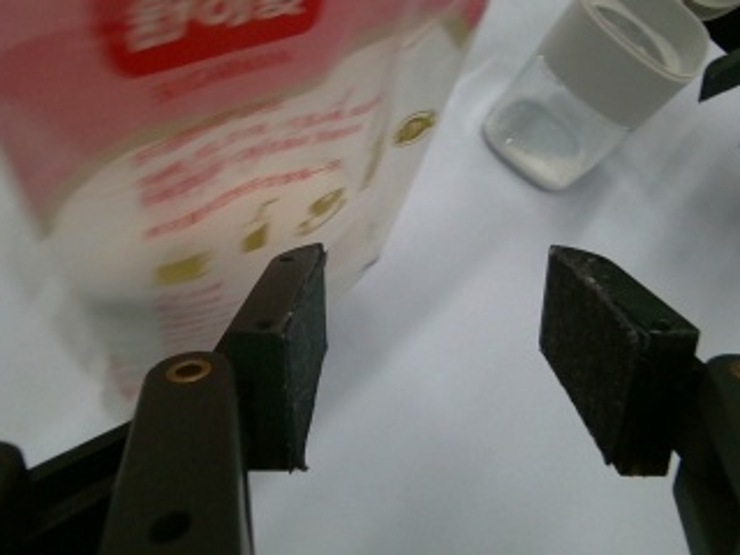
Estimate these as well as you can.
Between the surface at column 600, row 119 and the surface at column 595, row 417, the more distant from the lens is the surface at column 600, row 119.
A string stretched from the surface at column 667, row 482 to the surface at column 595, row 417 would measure 23.3 cm.
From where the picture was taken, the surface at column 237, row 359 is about 7.6 cm away.
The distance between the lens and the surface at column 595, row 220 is 32.9 cm.
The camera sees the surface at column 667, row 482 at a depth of 26.2 cm.
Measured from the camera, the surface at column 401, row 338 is 24.8 cm away.
